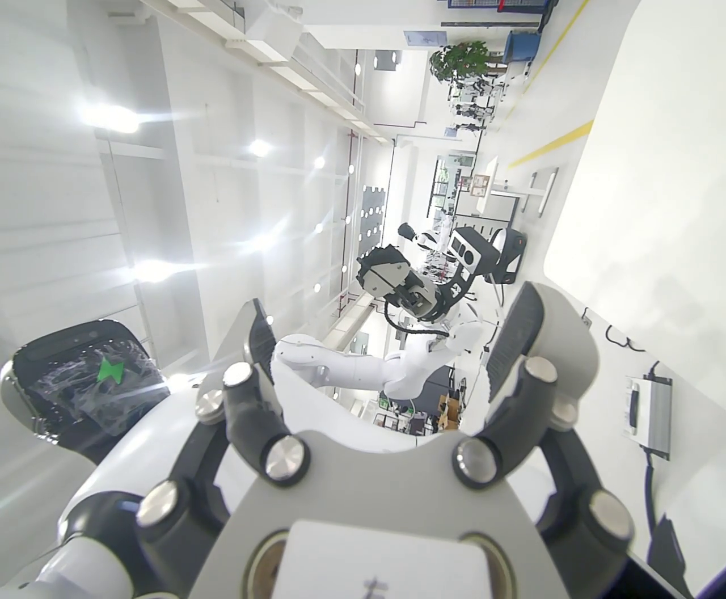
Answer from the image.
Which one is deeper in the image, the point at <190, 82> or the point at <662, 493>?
the point at <190, 82>

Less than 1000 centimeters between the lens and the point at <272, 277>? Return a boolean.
true

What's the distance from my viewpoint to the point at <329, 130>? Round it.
682 centimeters

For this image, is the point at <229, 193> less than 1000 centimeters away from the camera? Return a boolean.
true

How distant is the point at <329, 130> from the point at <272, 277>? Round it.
425 centimeters

